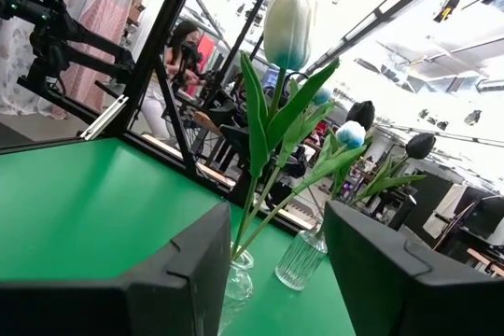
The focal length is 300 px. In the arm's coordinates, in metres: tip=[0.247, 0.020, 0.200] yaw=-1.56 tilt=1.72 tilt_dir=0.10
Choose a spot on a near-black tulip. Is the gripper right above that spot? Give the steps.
Near-black tulip: pixel (361, 113)
Spot straight below the gripper: below the image
Offset right in the image: about 0.127 m
Offset up in the image: about 0.349 m
Image right, in the arm's axes = (cos(yaw), sin(yaw)) = (cos(-1.56), sin(-1.56)) = (0.011, -1.000)
Image up, in the arm's axes = (-sin(yaw), cos(yaw)) = (1.000, 0.011)
Move = offset right * image right + offset up * image up = 0.127 * (0.011, -1.000) + 0.349 * (1.000, 0.011) = (0.350, -0.123) m
New position = tip + move = (0.247, 0.020) + (0.350, -0.123) = (0.597, -0.103) m
Distance to move = sqrt(0.350^2 + (-0.123)^2) = 0.371 m
Lined up (within 0.02 m)? 0.371 >= 0.02, so no
